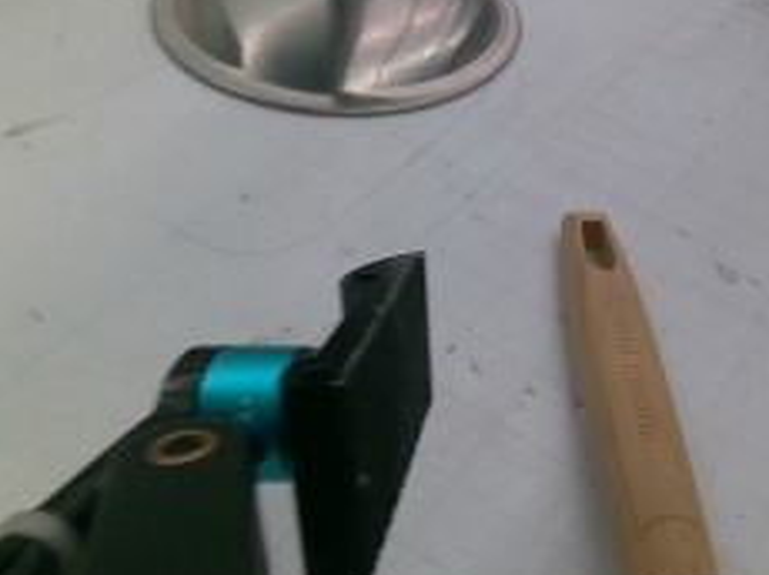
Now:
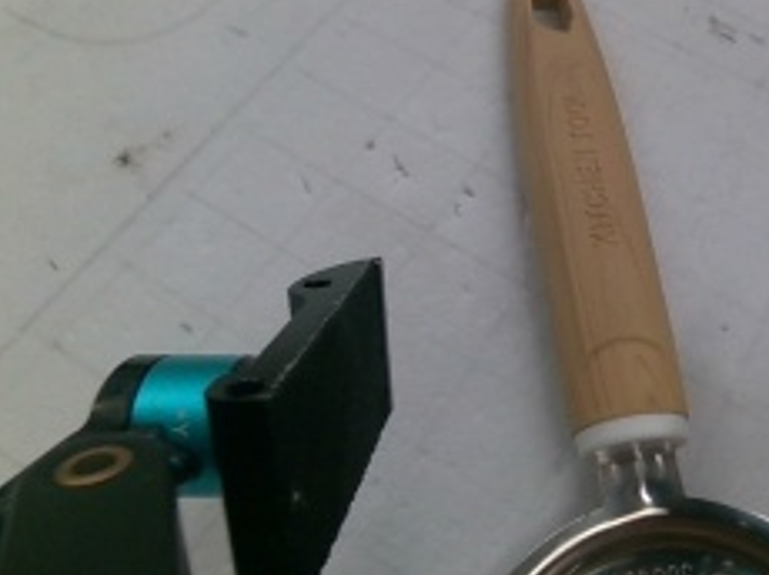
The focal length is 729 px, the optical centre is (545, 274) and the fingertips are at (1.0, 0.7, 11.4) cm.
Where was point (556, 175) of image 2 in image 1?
[609, 381]
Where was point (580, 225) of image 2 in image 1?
[630, 423]
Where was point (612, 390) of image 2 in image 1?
[663, 558]
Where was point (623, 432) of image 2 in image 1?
out of view
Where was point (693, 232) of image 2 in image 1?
[712, 435]
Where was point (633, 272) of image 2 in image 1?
[674, 463]
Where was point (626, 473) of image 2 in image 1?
out of view
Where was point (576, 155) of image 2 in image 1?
[625, 368]
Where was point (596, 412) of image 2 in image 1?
out of view
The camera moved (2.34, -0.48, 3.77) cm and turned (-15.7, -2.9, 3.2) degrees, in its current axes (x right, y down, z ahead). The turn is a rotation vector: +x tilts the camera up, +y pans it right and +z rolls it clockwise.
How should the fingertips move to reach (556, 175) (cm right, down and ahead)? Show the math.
Same point in image 1: (609, 381)
Lens distortion: small
Without the rotation = (609, 381) rotated by (15.7, 2.9, -3.2) degrees = (647, 175)
Parallax in x = 647 - 556 = 91 px
Pixels from centre = 647 - 545 = 102 px
Depth = (focal length * move right - pixels from centre * move ahead) / parallax = (729 * 2.34 - 102 * 3.77) / 91 = (1705.86 - 384.54) / 91 = 1321.32 / 91 = 14.5 cm
Right of the camera = (x - centre x) * depth / focal length = (556 - 545) * 14.5 / 729 = 0.2 cm
Down from the camera = (y - centre y) * depth / focal length = (175 - 274) * 14.5 / 729 = -2.0 cm
From the fingertips = (right, down, depth) - fingertips = (0.2, -2.0, 14.5) - (1.0, 0.7, 11.4) = (-0.8, -2.7, 3.1) cm
Would closing now pinch that exact spot? no
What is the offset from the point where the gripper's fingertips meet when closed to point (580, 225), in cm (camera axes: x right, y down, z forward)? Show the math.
Same point in image 1: (630, 423)
Lens distortion: small
Without the rotation = (630, 423) rotated by (15.7, 2.9, -3.2) degrees = (669, 216)
Parallax in x = 669 - 580 = 89 px
Pixels from centre = 669 - 545 = 124 px
Depth = (focal length * move right - pixels from centre * move ahead) / parallax = (729 * 2.34 - 124 * 3.77) / 89 = (1705.86 - 467.48) / 89 = 1238.38 / 89 = 13.9 cm
Right of the camera = (x - centre x) * depth / focal length = (580 - 545) * 13.9 / 729 = 0.7 cm
Down from the camera = (y - centre y) * depth / focal length = (225 - 274) * 13.9 / 729 = -0.9 cm
From the fingertips = (right, down, depth) - fingertips = (0.7, -0.9, 13.9) - (1.0, 0.7, 11.4) = (-0.3, -1.6, 2.5) cm
Would closing now pinch that exact spot? no
